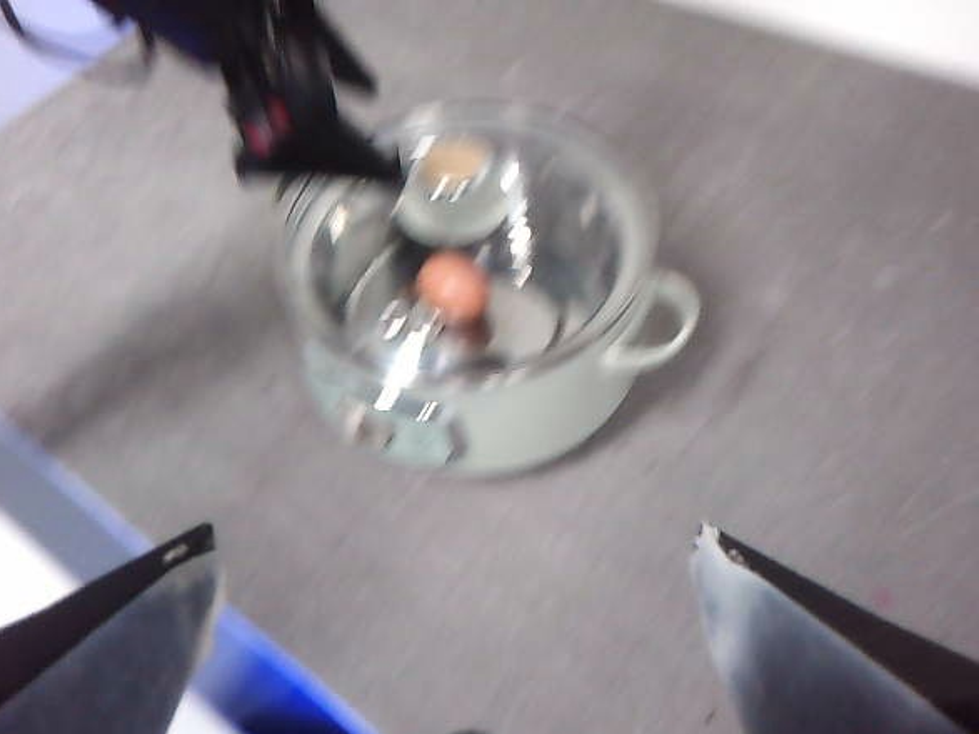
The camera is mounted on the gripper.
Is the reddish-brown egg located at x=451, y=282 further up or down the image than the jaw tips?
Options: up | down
up

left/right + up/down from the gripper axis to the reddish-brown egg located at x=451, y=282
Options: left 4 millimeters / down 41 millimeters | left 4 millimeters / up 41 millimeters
left 4 millimeters / down 41 millimeters

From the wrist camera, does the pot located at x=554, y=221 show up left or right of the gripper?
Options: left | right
right

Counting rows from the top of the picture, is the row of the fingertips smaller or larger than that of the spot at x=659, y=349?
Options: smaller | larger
larger

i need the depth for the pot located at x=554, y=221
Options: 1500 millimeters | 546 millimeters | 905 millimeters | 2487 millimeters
546 millimeters

